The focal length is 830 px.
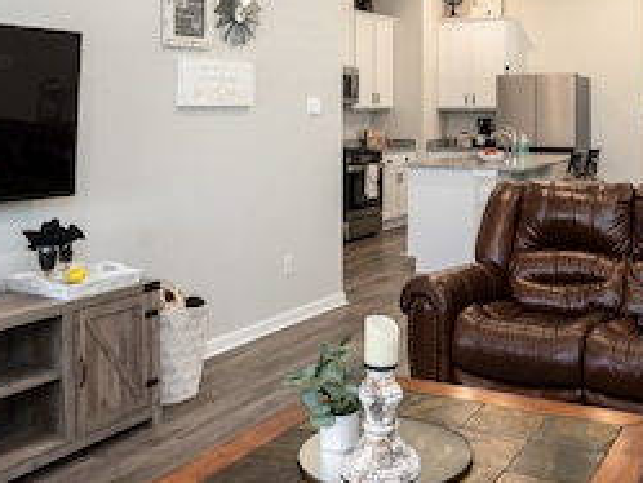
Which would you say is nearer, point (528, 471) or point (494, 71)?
point (528, 471)

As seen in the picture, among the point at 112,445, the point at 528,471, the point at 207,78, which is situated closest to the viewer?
the point at 528,471

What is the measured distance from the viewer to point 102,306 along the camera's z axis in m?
3.49

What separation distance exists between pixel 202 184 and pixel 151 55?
756mm

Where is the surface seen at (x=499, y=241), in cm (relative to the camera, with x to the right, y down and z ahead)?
(87, 0, 400)

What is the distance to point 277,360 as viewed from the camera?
461 cm

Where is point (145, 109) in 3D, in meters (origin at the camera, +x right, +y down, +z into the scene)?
(-0.85, -0.66, 4.18)

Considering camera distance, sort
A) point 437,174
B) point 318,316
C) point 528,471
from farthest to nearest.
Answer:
point 437,174 → point 318,316 → point 528,471

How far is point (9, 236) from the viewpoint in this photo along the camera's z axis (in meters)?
3.65

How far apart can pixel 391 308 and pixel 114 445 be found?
2432mm

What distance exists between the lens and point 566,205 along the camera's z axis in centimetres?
391

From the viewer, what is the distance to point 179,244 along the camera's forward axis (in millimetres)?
4446

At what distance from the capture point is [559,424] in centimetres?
230

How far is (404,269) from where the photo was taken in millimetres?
6910

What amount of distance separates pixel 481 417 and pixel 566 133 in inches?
258

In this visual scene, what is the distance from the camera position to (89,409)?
137 inches

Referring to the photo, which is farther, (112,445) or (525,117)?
(525,117)

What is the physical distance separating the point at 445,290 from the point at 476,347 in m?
0.27

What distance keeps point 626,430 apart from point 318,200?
341 centimetres

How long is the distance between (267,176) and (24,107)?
5.88 feet

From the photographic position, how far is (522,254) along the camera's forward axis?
13.0ft

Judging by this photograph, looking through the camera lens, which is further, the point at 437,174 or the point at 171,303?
the point at 437,174

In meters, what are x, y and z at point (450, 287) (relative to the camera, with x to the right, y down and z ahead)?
(0.56, 0.19, 3.57)
